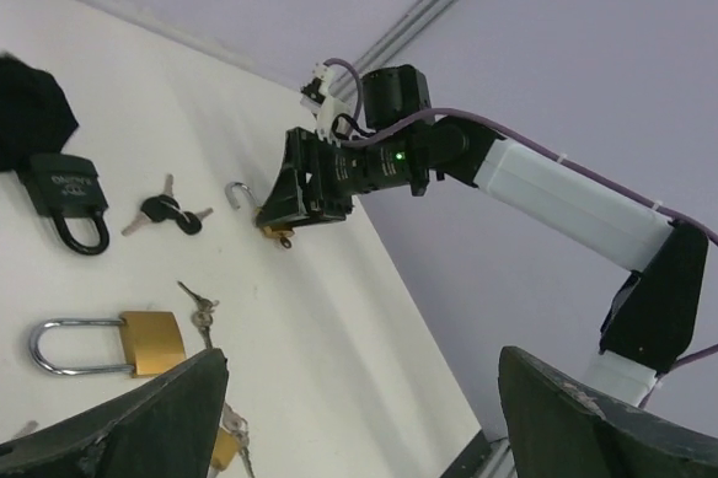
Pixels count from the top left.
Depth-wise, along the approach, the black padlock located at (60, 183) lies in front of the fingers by 23.6cm.
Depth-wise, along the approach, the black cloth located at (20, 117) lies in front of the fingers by 26.4cm.
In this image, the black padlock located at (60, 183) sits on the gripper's left.
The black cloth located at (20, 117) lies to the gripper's left.
